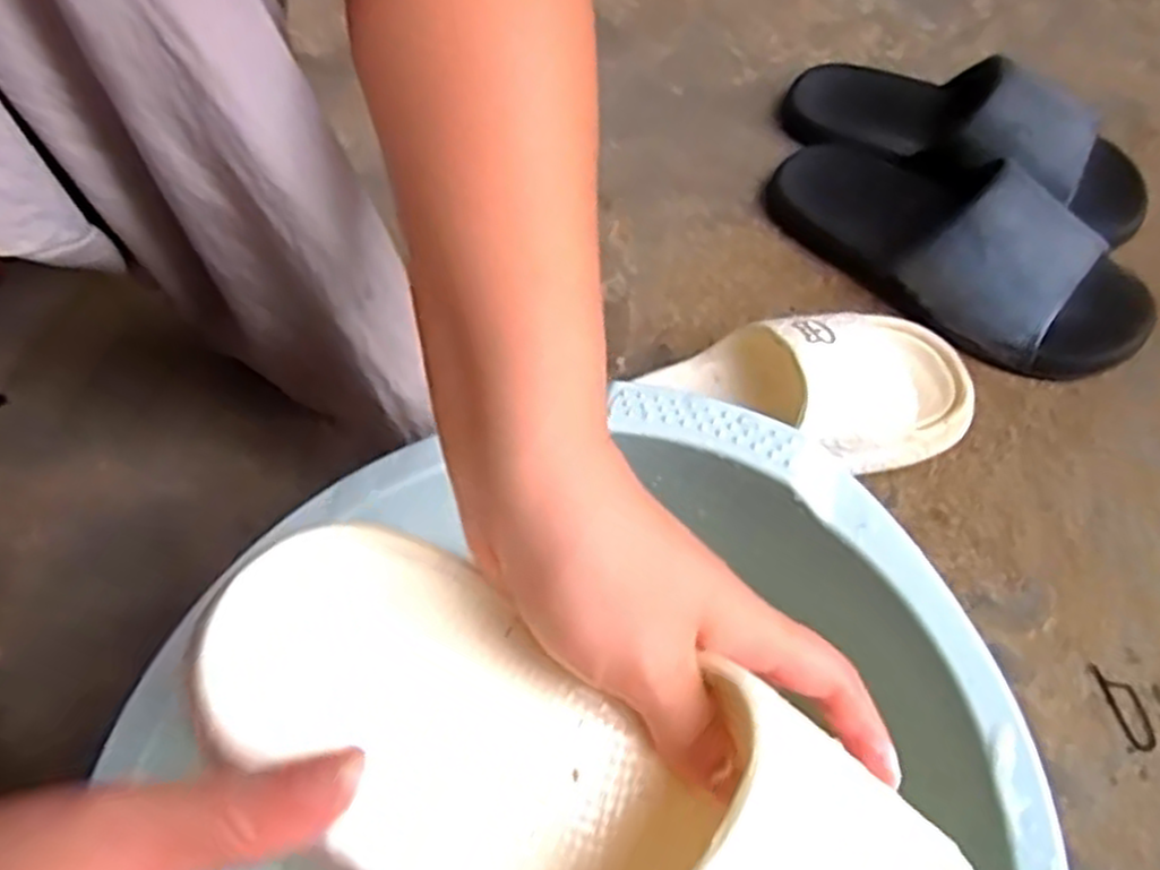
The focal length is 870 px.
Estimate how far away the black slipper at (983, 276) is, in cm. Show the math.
Edges: (806, 146), (1127, 359)
Physical size parallel to the image plane ≈ 25.5 cm
Apparent size = √((1127 - 806)² + (359 - 146)²) = 385 px
Depth = focal length × physical size / apparent size = 870 × 25.5 / 385 = 57.6 cm
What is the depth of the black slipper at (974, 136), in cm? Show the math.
Edges: (789, 85), (1145, 204)
Physical size parallel to the image plane ≈ 27.1 cm
Apparent size = √((1145 - 789)² + (204 - 85)²) = 375 px
Depth = focal length × physical size / apparent size = 870 × 27.1 / 375 = 62.9 cm
